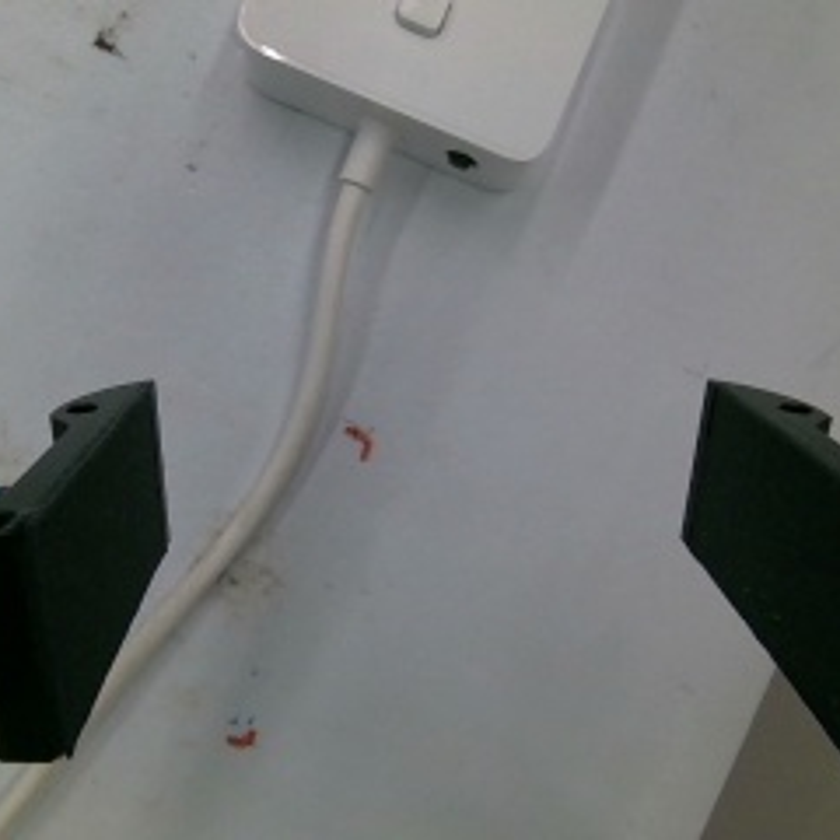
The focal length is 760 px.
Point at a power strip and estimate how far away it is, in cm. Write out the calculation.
Position in the image: (460, 68)
Endpoints: (264, 94), (572, 94)
Size in pixels = 572 − 264 = 308 px
Physical size ≈ 8.3 cm
Distance from the camera = focal length × physical size ÷ size in pixels = 760 × 8.3 ÷ 308 = 20.5 cm
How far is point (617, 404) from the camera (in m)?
0.23
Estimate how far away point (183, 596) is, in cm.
22.2
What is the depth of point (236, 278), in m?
0.22
